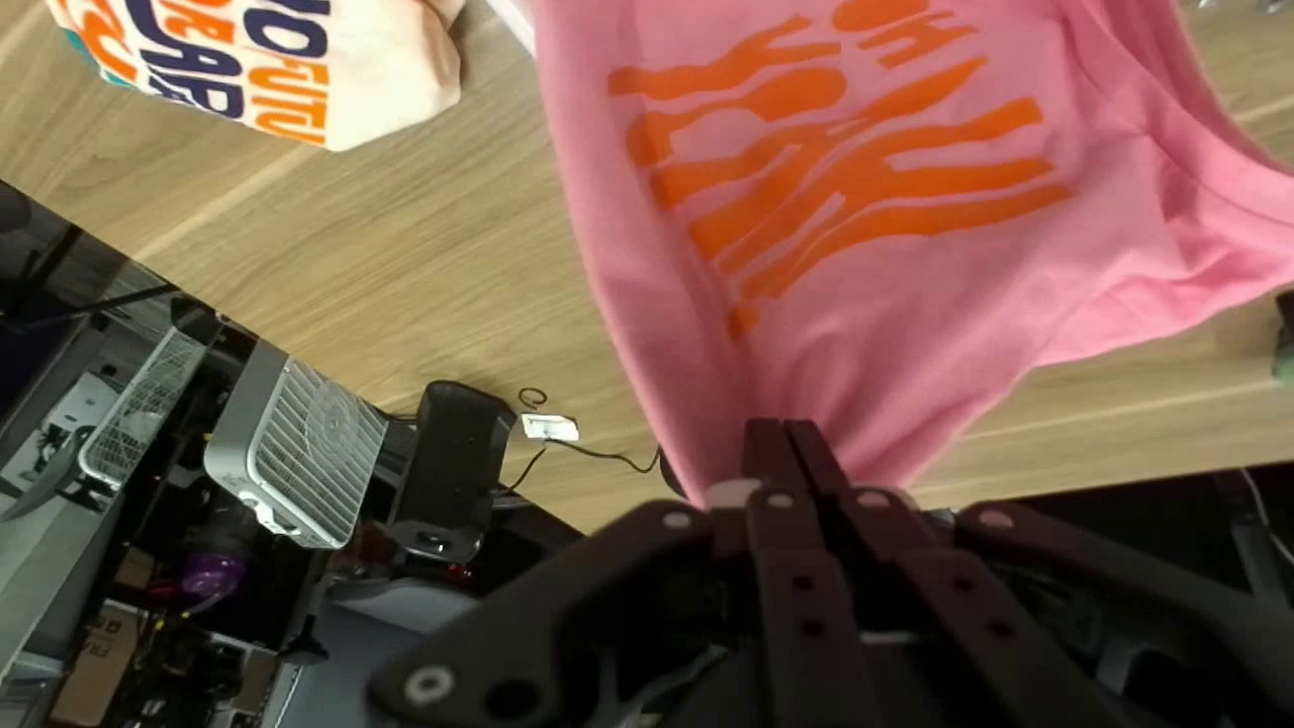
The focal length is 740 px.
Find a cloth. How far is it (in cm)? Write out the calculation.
Location: (326, 72)
Opposite edges: (102, 74), (458, 74)
Apparent size = 458 − 102 = 356 px
Actual size ≈ 20.9 cm
Distance = focal length × actual size / apparent size = 740 × 20.9 / 356 = 43.4 cm
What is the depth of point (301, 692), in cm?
283.3
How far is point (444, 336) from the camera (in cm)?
76.0
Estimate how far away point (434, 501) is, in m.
0.785
